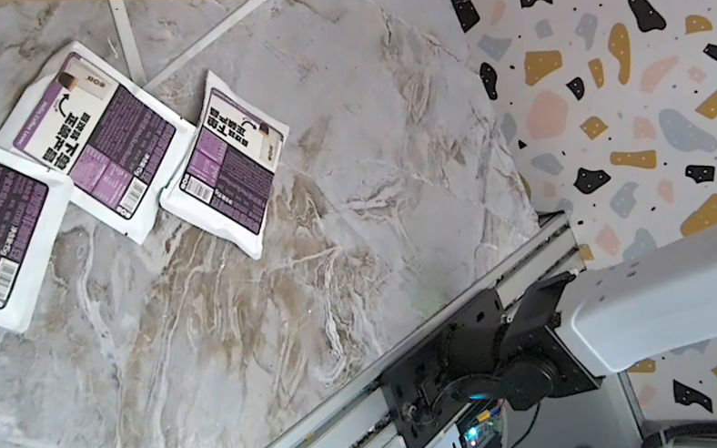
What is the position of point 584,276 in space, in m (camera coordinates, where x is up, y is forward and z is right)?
(-0.036, 0.545, 0.180)

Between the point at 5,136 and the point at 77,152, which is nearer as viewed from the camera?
the point at 5,136

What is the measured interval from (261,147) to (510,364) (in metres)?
0.267

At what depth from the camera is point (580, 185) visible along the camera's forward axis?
0.835 meters

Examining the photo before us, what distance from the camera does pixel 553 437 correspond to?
28.96 inches

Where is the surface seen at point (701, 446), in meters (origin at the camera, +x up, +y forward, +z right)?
(-0.238, 0.831, 0.397)

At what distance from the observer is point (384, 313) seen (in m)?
0.590

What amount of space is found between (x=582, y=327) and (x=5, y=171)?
1.400ft

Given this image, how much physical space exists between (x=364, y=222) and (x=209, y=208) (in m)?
0.177

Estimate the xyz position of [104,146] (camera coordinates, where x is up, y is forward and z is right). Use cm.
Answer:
(5.1, 40.7, -18.0)

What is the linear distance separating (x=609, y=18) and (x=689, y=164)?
0.179 metres

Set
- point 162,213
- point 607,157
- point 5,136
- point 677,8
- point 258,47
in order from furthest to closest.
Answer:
point 607,157 > point 677,8 > point 258,47 > point 162,213 > point 5,136

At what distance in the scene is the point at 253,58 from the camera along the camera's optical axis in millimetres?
534

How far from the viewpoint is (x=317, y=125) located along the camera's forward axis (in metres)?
0.573

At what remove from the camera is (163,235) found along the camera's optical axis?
44.4cm

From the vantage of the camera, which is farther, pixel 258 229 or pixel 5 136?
pixel 258 229

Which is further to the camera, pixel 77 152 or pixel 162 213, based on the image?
pixel 162 213

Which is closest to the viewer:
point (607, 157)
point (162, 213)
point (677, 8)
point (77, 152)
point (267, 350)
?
point (77, 152)

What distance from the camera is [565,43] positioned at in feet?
2.581

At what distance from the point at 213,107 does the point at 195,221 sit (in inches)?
3.50

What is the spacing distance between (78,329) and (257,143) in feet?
0.650

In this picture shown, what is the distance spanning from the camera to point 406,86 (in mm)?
678

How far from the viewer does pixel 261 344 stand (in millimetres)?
489
